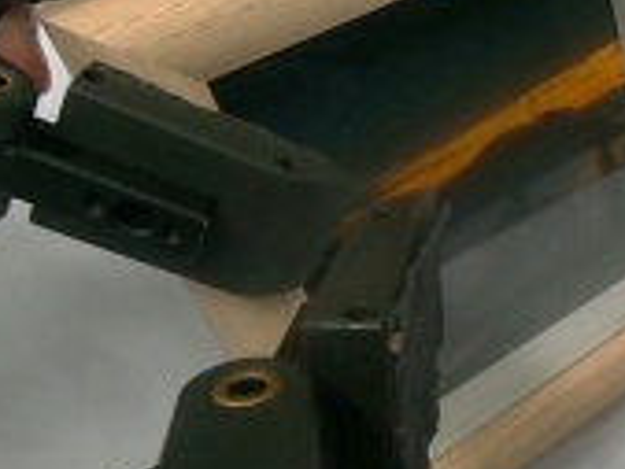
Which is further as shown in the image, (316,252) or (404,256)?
(316,252)

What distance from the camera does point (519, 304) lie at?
0.554 feet

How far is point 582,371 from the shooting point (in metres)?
0.167

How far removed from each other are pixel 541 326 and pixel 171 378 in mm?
100

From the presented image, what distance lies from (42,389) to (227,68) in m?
0.132

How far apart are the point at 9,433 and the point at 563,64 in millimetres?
164

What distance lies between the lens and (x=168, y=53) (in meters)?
0.125

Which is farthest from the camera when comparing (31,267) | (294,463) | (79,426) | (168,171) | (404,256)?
(31,267)

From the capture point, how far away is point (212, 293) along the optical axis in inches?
5.42

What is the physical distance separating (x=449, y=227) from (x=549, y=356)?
4.0 cm

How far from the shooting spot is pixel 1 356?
0.789 ft

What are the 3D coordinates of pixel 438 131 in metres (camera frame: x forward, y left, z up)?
(0.149, -0.024, 0.019)

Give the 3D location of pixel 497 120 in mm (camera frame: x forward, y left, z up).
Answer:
(152, -36, 22)

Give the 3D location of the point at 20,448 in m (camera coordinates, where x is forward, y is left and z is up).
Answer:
(0.219, 0.069, -0.053)

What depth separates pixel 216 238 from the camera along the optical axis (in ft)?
0.389

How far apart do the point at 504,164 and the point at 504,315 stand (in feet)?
0.111

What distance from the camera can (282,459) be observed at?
2.66 inches

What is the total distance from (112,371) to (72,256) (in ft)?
0.155

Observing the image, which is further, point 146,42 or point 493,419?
point 493,419

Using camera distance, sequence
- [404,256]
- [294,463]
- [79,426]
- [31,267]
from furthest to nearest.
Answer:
[31,267] → [79,426] → [404,256] → [294,463]

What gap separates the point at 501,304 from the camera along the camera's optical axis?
0.168 metres

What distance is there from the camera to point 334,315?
79mm

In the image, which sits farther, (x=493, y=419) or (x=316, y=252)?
(x=493, y=419)
